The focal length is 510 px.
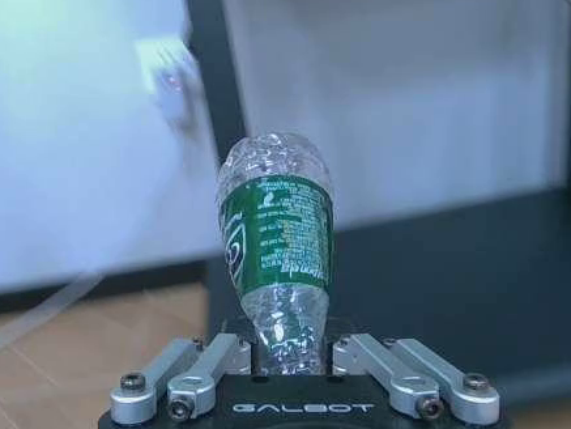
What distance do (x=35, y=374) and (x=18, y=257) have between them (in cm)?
24.2

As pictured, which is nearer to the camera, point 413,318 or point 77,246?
point 413,318

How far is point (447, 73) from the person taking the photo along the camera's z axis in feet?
2.776

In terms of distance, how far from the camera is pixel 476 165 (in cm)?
91.0

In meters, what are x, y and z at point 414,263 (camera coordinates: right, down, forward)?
(0.186, 0.071, 0.748)

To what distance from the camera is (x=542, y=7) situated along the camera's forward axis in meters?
0.819

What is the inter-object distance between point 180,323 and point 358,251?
0.318 m

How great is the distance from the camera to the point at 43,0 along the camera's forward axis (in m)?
0.754

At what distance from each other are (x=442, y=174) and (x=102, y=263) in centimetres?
63.3

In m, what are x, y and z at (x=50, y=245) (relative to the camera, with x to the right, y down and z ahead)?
(-0.428, 0.056, 0.909)

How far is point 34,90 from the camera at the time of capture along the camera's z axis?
0.803m

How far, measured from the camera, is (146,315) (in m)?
0.886

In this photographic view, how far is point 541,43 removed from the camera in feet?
2.759

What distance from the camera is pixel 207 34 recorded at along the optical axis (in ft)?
1.742

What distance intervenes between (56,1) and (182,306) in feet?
1.745

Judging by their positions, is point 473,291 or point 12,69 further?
point 12,69

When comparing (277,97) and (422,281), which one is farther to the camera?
(277,97)
